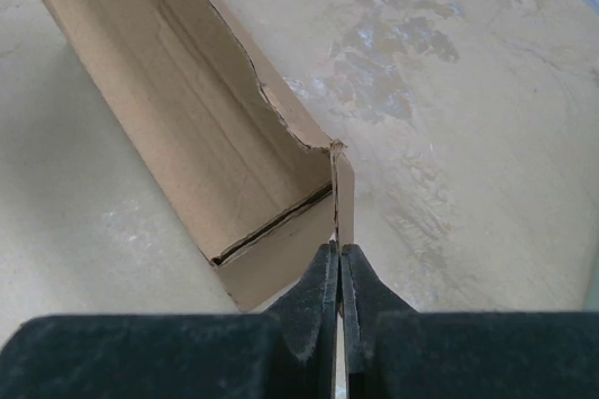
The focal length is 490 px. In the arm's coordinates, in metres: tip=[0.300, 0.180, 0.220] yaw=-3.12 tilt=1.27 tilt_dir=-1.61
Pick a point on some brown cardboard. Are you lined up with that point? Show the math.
Brown cardboard: pixel (250, 169)
Going straight down, the gripper lands at: (286, 320)
Error right in the image ≈ -0.029 m
Error up in the image ≈ 0.030 m
Image right, in the arm's axes = (cos(yaw), sin(yaw)) = (cos(-3.12), sin(-3.12)) = (-1.000, -0.022)
Image up, in the arm's axes = (-sin(yaw), cos(yaw)) = (0.022, -1.000)
Move = error right × image right + error up × image up = -0.029 × (-1.000, -0.022) + 0.030 × (0.022, -1.000) = (0.030, -0.029) m
New position = tip + move = (0.300, 0.180) + (0.030, -0.029) = (0.330, 0.151) m
Distance to move = √(0.030² + (-0.029)²) = 0.042 m
Lined up (within 0.02 m)? 0.042 ≥ 0.02, so no
